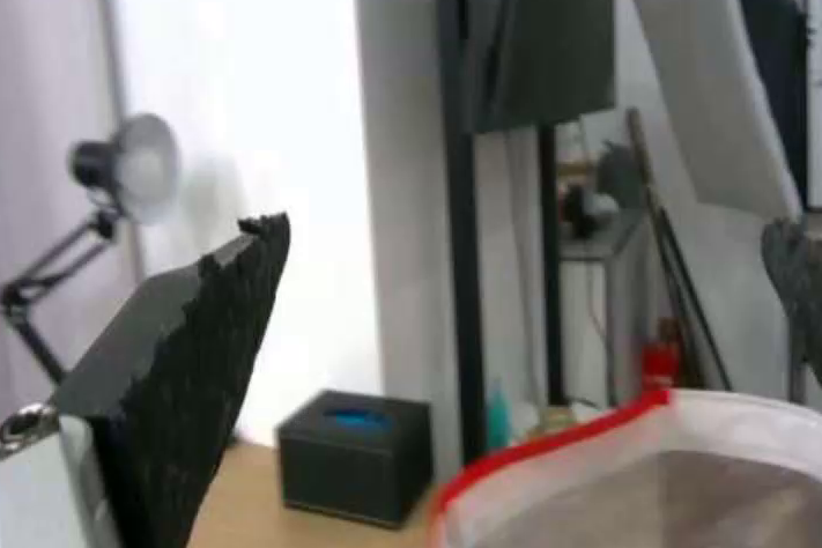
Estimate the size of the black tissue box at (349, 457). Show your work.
True size ≈ 22.3 cm
Edge pixels: (280, 448), (431, 468)
Apparent size = √((431 − 280)² + (468 − 448)²) = 152 px
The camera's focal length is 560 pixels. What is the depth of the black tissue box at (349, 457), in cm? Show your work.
Depth = focal length × true size / apparent size = 560 × 22.3 / 152 = 82.2 cm
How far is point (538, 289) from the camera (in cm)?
148.4
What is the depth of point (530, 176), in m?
1.45
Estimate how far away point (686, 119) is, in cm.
182.0
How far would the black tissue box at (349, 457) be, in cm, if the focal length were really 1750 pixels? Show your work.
Depth = focal length × true size / apparent size = 1750 × 22.3 / 152 = 256.7 cm
